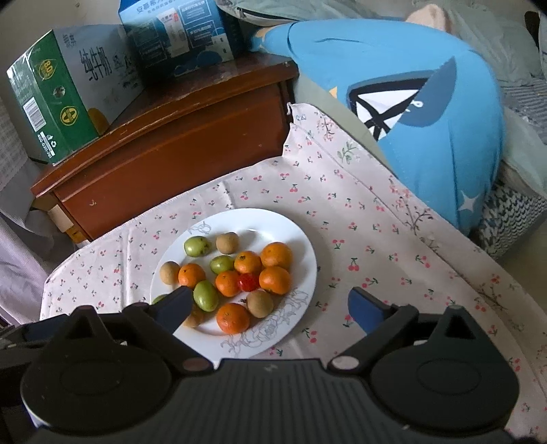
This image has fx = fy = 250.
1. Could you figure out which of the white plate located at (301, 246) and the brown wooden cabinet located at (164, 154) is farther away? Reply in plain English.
When the white plate located at (301, 246) and the brown wooden cabinet located at (164, 154) are compared by camera distance, the farther is the brown wooden cabinet.
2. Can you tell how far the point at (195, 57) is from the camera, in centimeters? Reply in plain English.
The range from the camera to the point at (195, 57) is 44.8 centimeters.
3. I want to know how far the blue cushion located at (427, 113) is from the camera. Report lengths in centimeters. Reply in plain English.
The distance from the camera to the blue cushion located at (427, 113) is 15.0 centimeters.
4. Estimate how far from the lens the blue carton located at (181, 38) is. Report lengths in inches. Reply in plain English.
The z-distance from the camera to the blue carton located at (181, 38) is 16.2 inches.
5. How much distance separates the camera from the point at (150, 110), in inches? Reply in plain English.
Measured from the camera, the point at (150, 110) is 12.0 inches away.
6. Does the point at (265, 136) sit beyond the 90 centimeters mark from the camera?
No.
